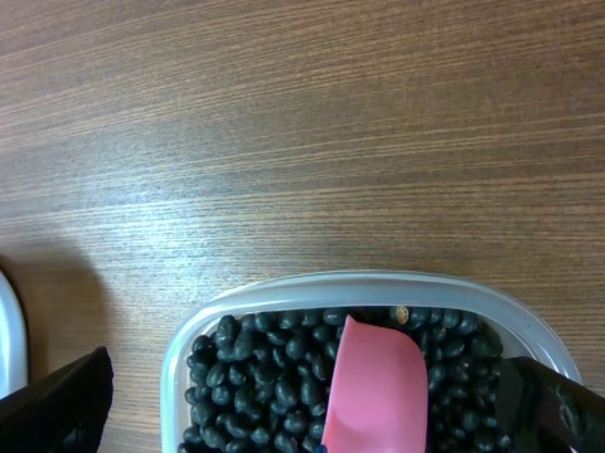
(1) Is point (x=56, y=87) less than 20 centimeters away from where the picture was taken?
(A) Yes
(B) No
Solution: B
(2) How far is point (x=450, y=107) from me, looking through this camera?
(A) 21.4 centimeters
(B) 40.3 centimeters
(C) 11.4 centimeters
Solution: A
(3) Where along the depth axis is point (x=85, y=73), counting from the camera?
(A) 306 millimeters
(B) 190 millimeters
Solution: A
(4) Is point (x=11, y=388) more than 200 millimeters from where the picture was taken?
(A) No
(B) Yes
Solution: B
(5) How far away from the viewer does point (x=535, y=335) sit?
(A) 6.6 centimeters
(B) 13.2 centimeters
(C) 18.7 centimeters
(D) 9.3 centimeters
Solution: B
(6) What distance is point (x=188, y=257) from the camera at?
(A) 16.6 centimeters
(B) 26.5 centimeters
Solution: B
